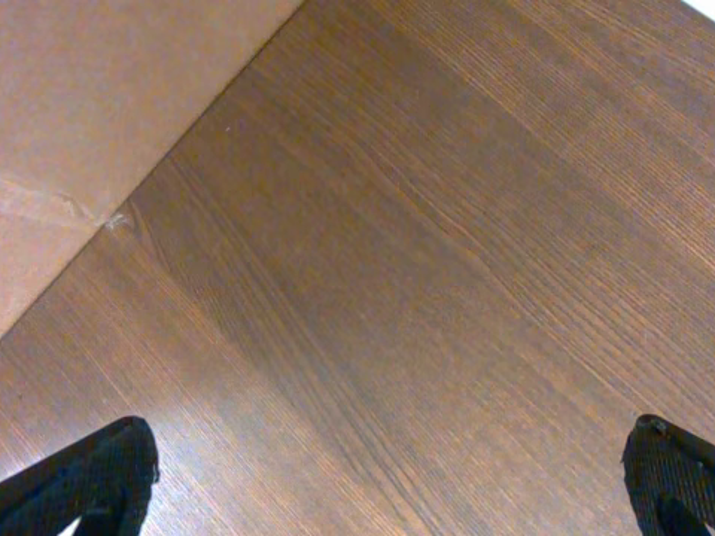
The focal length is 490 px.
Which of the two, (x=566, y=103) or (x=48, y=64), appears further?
(x=566, y=103)

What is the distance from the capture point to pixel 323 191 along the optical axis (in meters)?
0.392

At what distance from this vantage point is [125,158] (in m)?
0.405

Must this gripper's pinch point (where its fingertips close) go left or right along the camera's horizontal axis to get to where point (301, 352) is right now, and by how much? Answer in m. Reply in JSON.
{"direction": "left", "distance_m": 0.049}

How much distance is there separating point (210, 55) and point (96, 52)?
0.090m

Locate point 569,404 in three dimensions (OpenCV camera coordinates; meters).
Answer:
(0.148, 0.095, 0.325)

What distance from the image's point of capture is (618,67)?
0.347 metres

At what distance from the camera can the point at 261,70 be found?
0.421 meters

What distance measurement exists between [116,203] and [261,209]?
0.433 feet

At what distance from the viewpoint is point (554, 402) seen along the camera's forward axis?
0.328 meters

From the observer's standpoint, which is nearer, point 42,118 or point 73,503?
point 73,503

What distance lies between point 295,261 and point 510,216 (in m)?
0.170

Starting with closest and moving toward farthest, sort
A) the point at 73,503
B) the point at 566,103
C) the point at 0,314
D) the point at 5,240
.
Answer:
the point at 73,503 → the point at 566,103 → the point at 5,240 → the point at 0,314

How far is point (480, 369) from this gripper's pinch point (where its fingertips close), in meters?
0.265

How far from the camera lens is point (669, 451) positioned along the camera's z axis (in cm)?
7.7

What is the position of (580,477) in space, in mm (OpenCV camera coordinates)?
(153, 144, 318)

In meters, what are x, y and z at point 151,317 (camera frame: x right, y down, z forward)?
(-0.170, 0.041, 0.416)

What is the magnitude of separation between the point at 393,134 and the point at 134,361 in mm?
282

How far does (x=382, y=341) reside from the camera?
36.5 centimetres

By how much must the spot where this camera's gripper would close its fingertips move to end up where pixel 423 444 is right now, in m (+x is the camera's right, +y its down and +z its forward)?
(0.041, 0.094, 0.252)

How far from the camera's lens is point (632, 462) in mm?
90

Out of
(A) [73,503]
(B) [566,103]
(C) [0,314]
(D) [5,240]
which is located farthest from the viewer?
(C) [0,314]

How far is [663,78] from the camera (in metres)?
0.337

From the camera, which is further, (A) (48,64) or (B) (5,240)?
(B) (5,240)

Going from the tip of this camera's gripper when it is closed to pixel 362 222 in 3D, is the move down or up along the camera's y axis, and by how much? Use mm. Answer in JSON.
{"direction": "up", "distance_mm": 70}

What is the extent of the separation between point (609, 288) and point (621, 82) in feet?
0.509

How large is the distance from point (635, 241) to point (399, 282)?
172 mm
